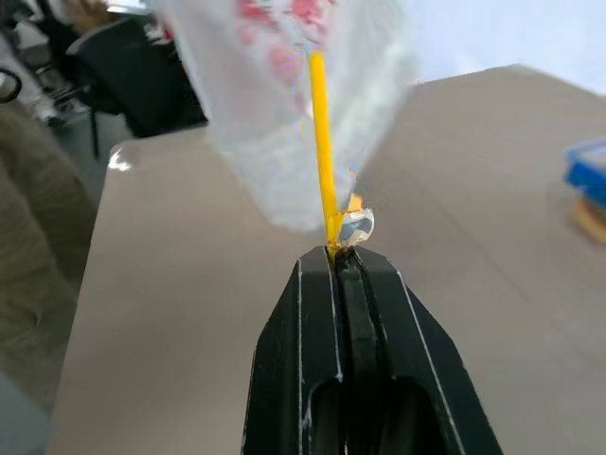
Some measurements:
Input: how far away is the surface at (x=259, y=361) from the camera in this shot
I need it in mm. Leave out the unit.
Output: 60
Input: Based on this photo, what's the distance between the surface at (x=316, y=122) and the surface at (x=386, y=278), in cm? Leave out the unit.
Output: 5.1
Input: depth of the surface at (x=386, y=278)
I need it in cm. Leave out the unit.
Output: 7.3
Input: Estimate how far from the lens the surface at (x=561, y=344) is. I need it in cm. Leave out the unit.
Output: 25.7
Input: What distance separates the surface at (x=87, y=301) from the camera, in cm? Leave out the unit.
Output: 34.5
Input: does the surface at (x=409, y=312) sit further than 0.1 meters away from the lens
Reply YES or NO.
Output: NO
